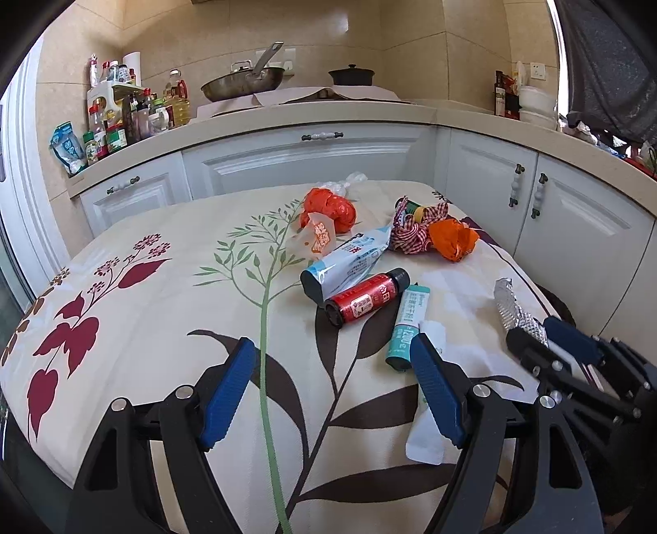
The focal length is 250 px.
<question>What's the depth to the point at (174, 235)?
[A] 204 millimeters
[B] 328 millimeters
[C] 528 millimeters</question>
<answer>[B]</answer>
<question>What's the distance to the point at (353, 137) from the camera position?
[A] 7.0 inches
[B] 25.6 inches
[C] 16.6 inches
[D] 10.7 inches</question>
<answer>[B]</answer>
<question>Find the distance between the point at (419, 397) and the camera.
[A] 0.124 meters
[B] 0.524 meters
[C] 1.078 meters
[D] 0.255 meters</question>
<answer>[A]</answer>
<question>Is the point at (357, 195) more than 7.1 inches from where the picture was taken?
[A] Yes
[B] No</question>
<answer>[A]</answer>
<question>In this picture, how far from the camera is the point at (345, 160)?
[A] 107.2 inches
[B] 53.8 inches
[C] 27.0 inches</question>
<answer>[C]</answer>
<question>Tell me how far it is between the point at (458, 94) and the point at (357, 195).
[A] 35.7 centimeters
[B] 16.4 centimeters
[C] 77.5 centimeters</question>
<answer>[C]</answer>
